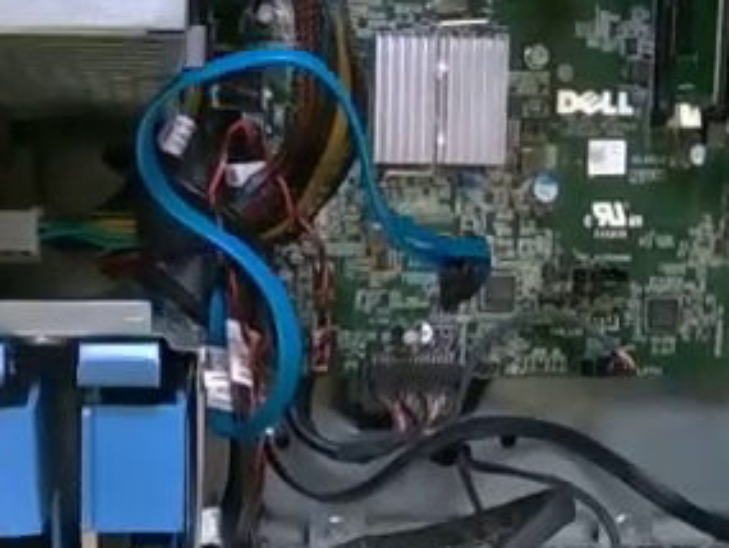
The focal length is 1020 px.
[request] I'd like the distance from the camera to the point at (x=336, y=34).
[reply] Somewhere near 10.7 in.
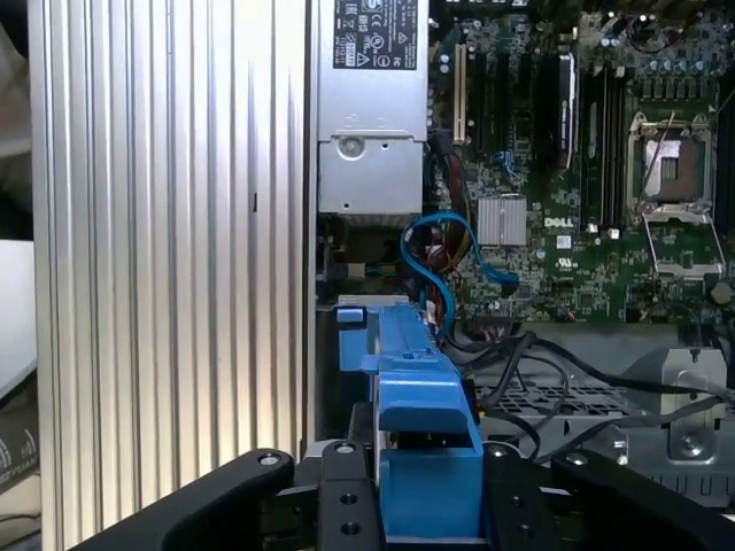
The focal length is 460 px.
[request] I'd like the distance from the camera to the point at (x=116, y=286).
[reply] Somewhere near 17.1 in.
